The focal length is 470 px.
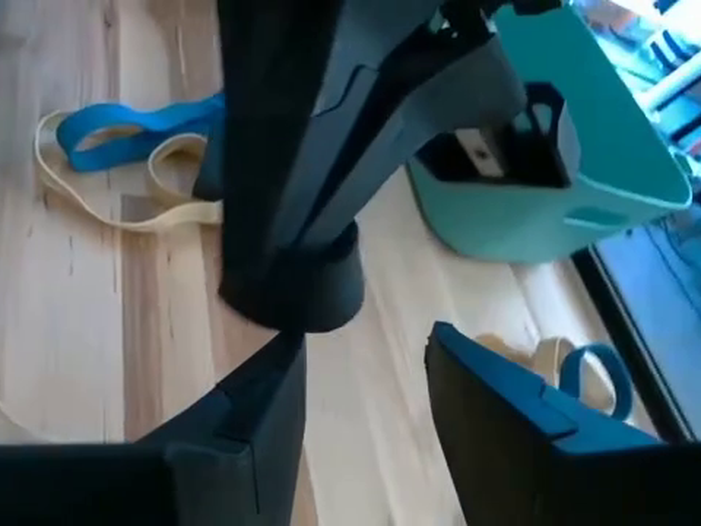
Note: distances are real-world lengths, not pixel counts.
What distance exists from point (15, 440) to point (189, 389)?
2.88 inches

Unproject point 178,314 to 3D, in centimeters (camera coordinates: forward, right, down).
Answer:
(24.5, -9.1, 2.7)

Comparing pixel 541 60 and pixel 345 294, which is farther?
pixel 541 60

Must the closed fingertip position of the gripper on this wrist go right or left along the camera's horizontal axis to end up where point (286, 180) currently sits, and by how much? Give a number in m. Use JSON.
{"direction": "left", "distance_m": 0.018}

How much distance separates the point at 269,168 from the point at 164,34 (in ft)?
1.06

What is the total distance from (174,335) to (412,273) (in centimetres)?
17.8

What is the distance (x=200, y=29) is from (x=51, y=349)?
11.00 inches

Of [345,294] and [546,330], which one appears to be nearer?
[345,294]

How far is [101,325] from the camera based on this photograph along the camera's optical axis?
0.22 metres

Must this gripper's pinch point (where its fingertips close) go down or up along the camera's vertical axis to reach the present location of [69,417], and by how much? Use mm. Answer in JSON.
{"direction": "down", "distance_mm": 48}

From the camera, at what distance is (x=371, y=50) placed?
9.4 cm

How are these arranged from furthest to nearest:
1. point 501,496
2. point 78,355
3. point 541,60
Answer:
point 541,60, point 78,355, point 501,496

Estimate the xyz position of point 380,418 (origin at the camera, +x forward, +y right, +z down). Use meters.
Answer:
(0.277, 0.017, 0.091)

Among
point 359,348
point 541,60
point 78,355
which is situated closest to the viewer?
point 78,355

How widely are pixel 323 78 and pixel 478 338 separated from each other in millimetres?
284

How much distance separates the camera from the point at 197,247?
10.67 inches

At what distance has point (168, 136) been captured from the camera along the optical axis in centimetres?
28.4

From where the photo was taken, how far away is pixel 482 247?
371 mm

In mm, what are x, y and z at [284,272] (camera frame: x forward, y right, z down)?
(97, -14, 2)

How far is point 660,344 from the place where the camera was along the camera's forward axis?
2.23m

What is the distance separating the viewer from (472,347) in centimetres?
9.2

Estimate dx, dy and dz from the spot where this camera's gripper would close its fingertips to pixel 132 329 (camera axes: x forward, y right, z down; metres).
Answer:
(0.120, -0.114, 0.014)

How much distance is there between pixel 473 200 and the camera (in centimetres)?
34.1

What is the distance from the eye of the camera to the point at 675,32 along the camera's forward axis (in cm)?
349.1

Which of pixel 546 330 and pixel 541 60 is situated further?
pixel 541 60

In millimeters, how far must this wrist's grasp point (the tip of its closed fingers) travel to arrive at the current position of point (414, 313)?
225

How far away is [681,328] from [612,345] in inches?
94.63
